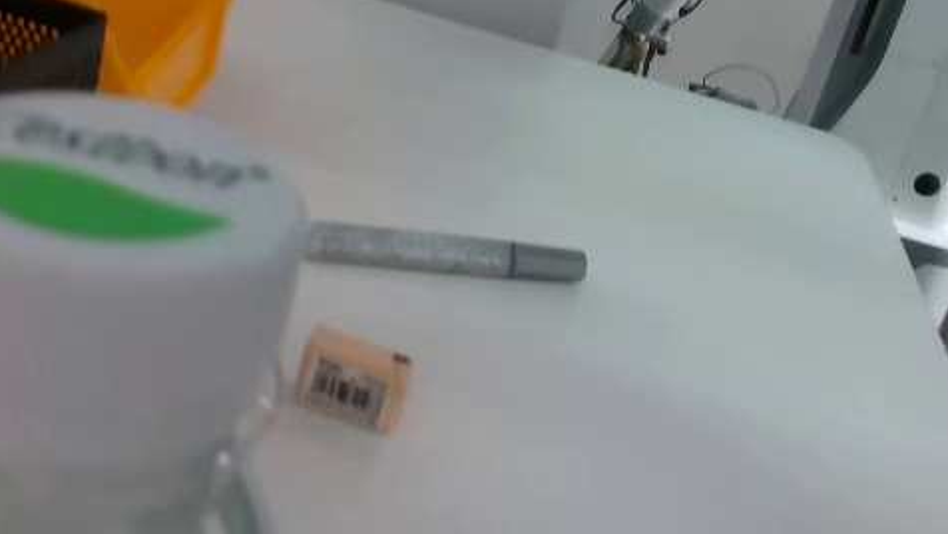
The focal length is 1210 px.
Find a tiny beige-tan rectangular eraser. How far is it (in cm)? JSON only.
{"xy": [355, 381], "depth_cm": 36.5}
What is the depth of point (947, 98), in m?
1.984
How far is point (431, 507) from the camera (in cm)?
34.4
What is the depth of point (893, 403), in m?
0.473
